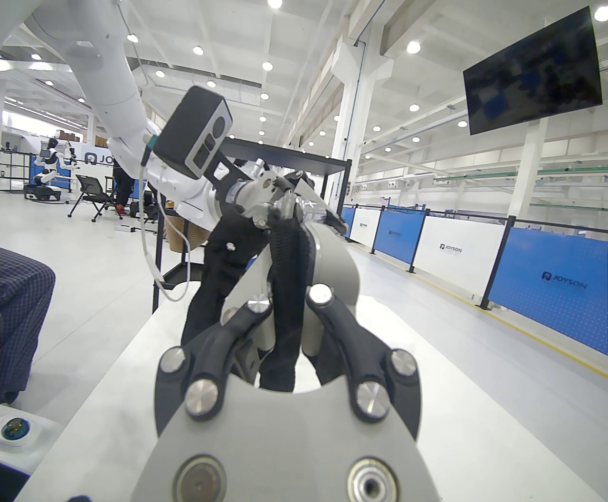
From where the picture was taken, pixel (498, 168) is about 3.82 m away.
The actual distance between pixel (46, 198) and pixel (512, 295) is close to 8.09 m.
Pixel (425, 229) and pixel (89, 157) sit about 6.74 m from each other.
